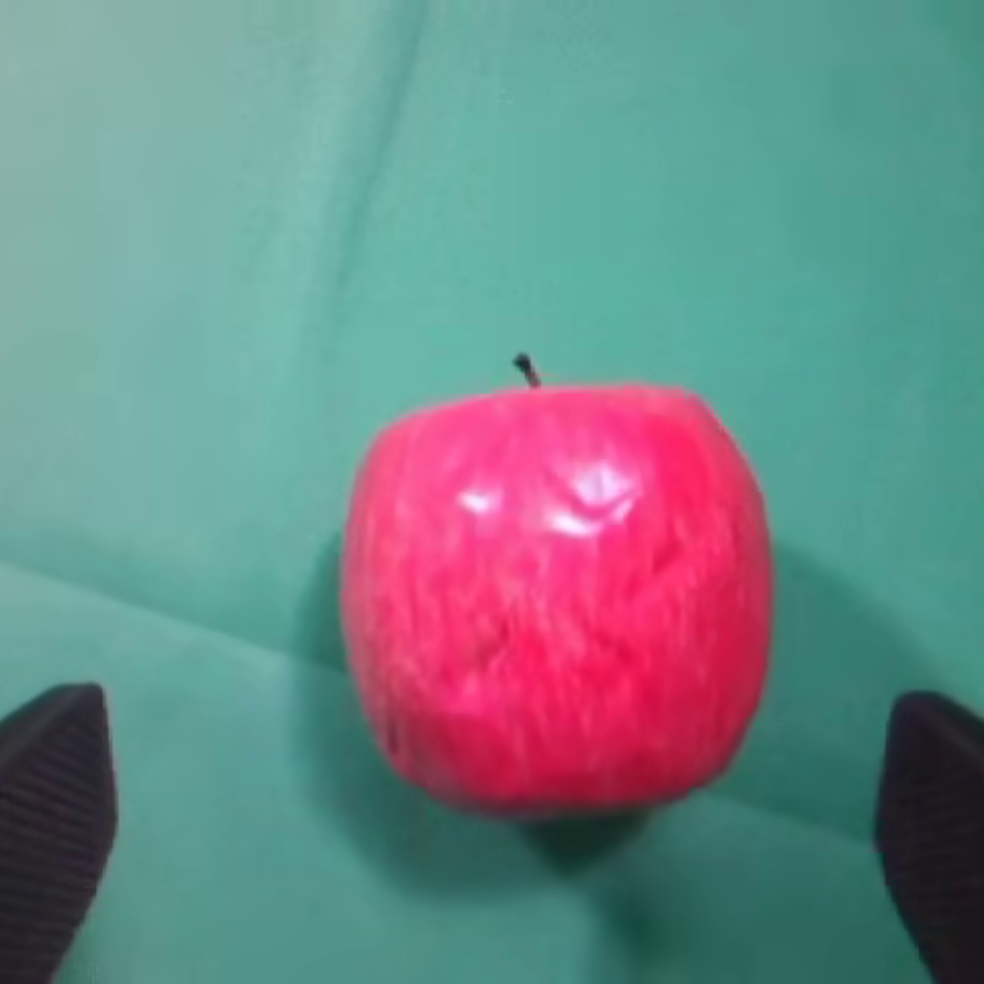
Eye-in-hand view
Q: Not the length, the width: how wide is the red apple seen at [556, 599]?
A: Roughly 2.6 inches.
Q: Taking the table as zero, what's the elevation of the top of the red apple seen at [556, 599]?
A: Roughly 3.0 inches.
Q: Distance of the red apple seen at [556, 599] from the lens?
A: Roughly 5.6 inches.
